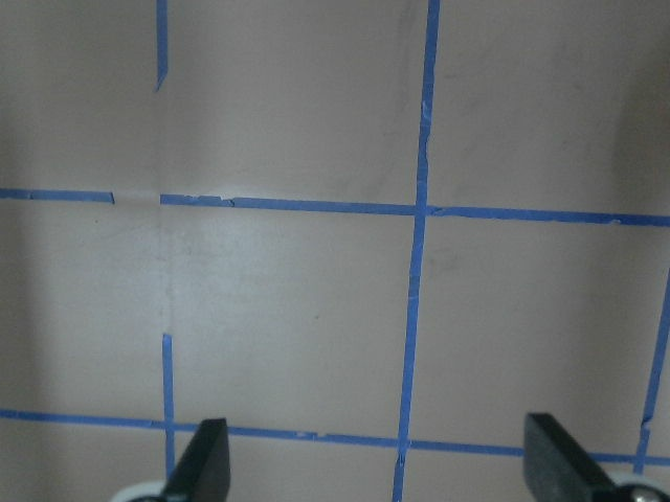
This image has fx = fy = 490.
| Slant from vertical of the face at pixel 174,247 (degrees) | 90° |
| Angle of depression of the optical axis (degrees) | 78° |
